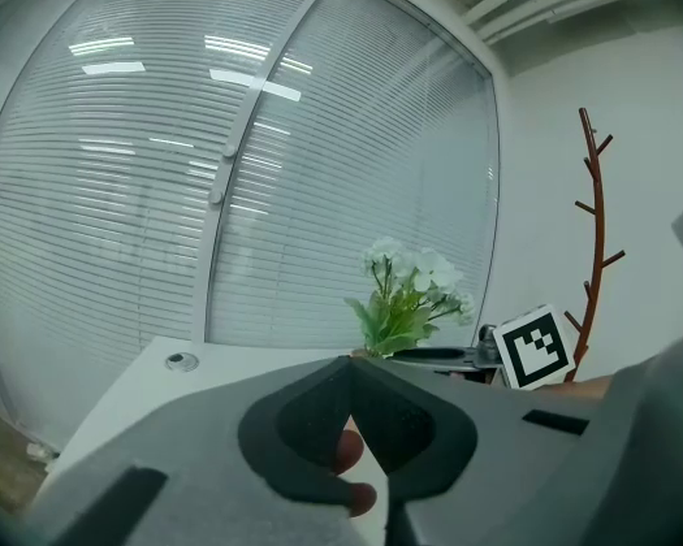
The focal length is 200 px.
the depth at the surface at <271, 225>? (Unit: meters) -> Approximately 0.445 m.
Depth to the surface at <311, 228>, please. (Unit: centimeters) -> Approximately 48.3 cm.
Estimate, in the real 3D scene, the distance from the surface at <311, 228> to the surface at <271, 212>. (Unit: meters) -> Approximately 0.106 m.
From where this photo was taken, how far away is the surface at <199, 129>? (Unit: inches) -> Approximately 13.0 in.
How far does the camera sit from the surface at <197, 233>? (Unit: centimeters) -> Approximately 37.4 cm.
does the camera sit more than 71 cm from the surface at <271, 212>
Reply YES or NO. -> NO.
